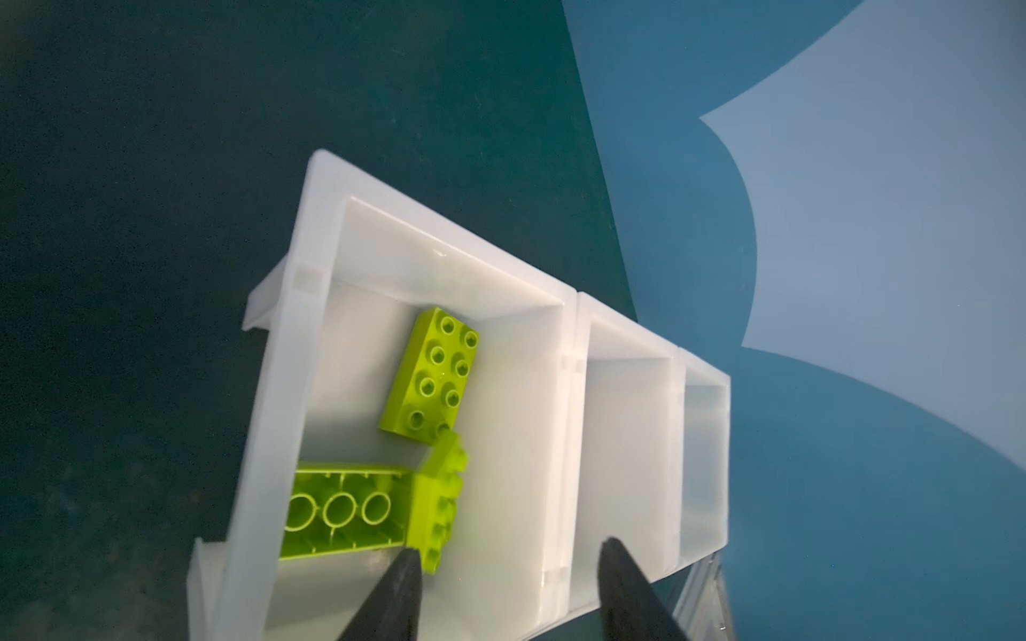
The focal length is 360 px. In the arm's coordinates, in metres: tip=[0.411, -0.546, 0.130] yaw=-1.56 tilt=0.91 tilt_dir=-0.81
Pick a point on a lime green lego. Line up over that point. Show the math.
Lime green lego: at (429, 385)
Spot straight below the gripper: (368, 491)
Error right in the image ≈ 0.029 m
Error up in the image ≈ 0.043 m
Image right, in the arm's axes = (cos(yaw), sin(yaw)) = (cos(-1.56), sin(-1.56)) = (0.011, -1.000)
Image up, in the arm's axes = (-sin(yaw), cos(yaw)) = (1.000, 0.011)
Move = error right · image right + error up · image up = 0.029 · (0.011, -1.000) + 0.043 · (1.000, 0.011) = (0.043, -0.029) m
New position = tip + move = (0.411, -0.546) + (0.043, -0.029) = (0.454, -0.575) m
Distance to move = √(0.043² + (-0.029)²) = 0.052 m
Lined up before the move (within 0.02 m)? 0.052 ≥ 0.02, so no
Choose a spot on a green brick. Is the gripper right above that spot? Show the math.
Green brick: at (436, 482)
Spot straight below the gripper: (368, 491)
Error right in the image ≈ 0.026 m
Error up in the image ≈ 0.002 m
Image right, in the arm's axes = (cos(yaw), sin(yaw)) = (cos(-1.56), sin(-1.56)) = (0.011, -1.000)
Image up, in the arm's axes = (-sin(yaw), cos(yaw)) = (1.000, 0.011)
Move = error right · image right + error up · image up = 0.026 · (0.011, -1.000) + 0.002 · (1.000, 0.011) = (0.002, -0.026) m
New position = tip + move = (0.411, -0.546) + (0.002, -0.026) = (0.413, -0.572) m
Distance to move = √(0.002² + (-0.026)²) = 0.026 m
Lined up (within 0.02 m)? 0.026 ≥ 0.02, so no
